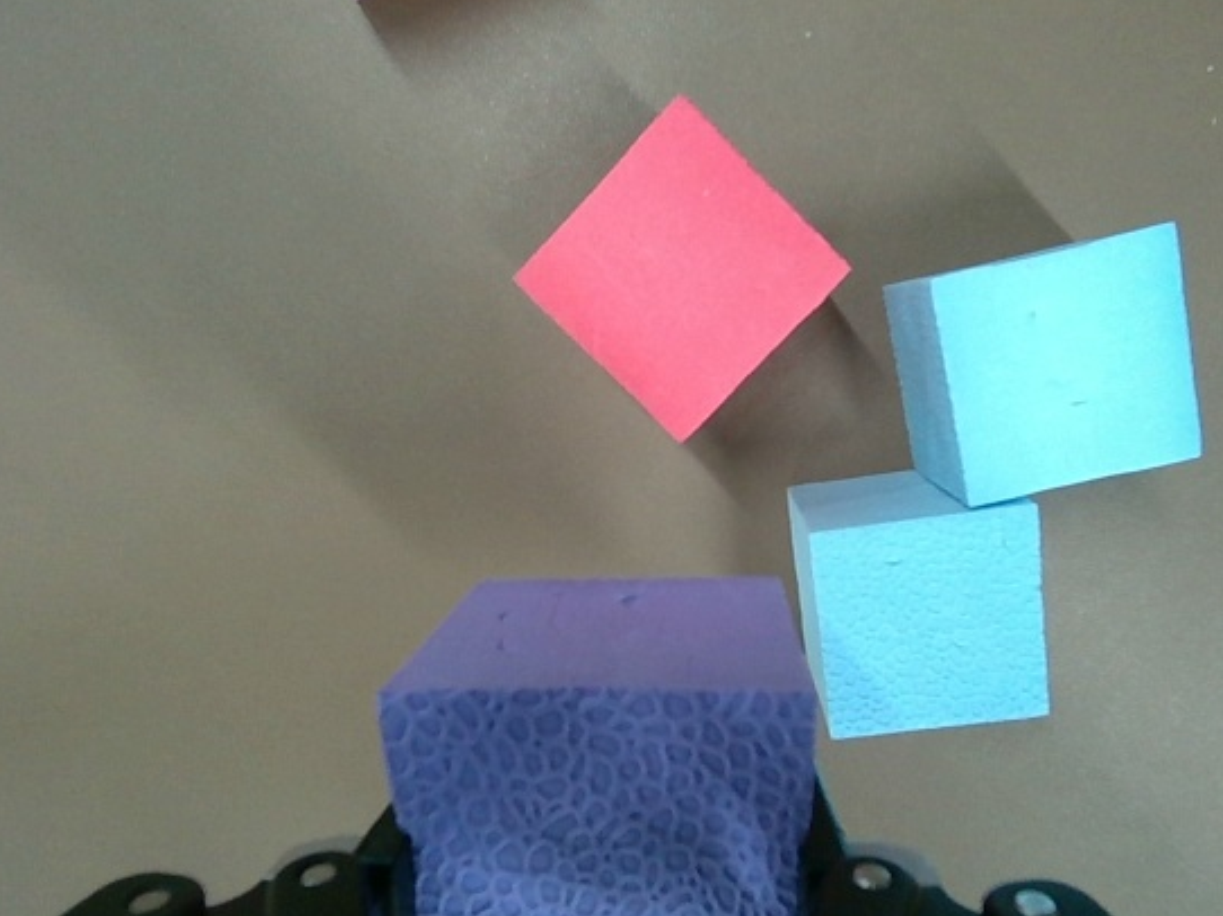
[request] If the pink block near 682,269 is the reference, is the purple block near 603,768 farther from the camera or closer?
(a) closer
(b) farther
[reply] a
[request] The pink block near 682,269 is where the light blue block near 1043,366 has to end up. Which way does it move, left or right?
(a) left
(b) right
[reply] a
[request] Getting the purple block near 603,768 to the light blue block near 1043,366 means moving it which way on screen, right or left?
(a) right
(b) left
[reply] a
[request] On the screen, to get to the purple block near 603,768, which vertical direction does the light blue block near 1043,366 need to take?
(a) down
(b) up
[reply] a
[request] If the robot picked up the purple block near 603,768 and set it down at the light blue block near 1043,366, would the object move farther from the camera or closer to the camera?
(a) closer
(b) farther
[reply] b
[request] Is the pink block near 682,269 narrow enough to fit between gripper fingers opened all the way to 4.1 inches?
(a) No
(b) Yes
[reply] b
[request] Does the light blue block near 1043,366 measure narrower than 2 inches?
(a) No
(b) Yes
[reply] a
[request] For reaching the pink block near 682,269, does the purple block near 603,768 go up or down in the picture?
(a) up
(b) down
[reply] a
